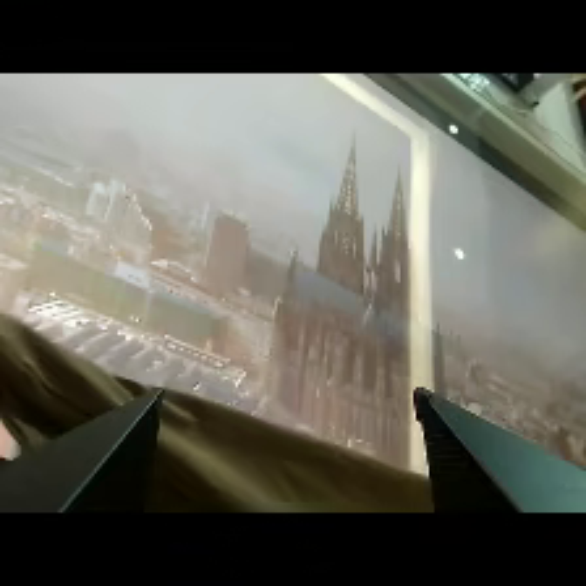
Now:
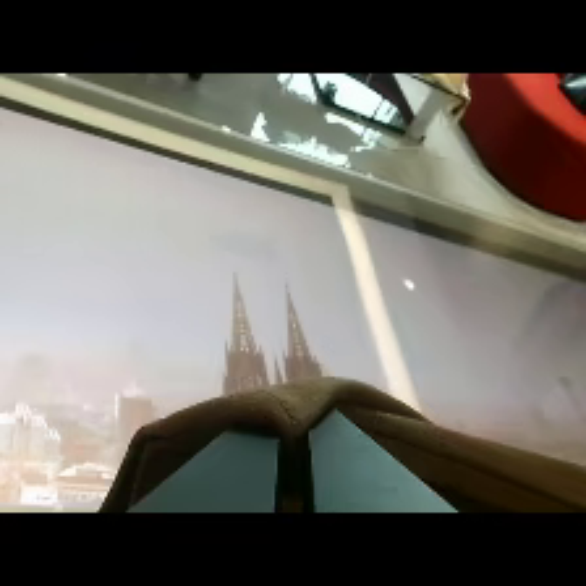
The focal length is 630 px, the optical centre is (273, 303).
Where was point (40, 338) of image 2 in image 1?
[63, 208]
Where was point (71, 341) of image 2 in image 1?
[105, 224]
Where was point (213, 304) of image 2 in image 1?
[298, 227]
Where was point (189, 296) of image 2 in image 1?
[272, 208]
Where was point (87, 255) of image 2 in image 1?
[155, 112]
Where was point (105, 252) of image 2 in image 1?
[180, 116]
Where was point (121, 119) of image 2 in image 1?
out of view
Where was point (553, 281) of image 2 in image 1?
out of view
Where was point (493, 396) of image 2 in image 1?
out of view
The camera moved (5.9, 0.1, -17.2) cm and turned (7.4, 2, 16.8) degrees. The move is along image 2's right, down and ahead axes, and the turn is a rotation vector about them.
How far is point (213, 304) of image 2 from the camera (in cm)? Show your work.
Same point in image 1: (298, 227)
Lens distortion: small
With the camera's turn undone = (298, 227) rotated by (-7.4, -2, -16.8) degrees = (265, 307)
Disparity in x = 265 − 213 = 52 px
Pixels from centre = 265 − 273 = -8 px
Depth = (focal length × move right − pixels from centre × move ahead) / disparity = (630 × 5.9 − (-8) × (-17.2)) / 52 = (3717 − 137.6) / 52 = 3579.4 / 52 = 68.8 cm
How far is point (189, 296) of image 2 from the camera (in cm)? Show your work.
Same point in image 1: (272, 208)
Lens distortion: small
With the camera's turn undone = (272, 208) rotated by (-7.4, -2, -16.8) degrees = (235, 296)
Disparity in x = 235 − 189 = 46 px
Pixels from centre = 235 − 273 = -38 px
Depth = (focal length × move right − pixels from centre × move ahead) / disparity = (630 × 5.9 − (-38) × (-17.2)) / 46 = (3717 − 653.6) / 46 = 3063.4 / 46 = 66.6 cm
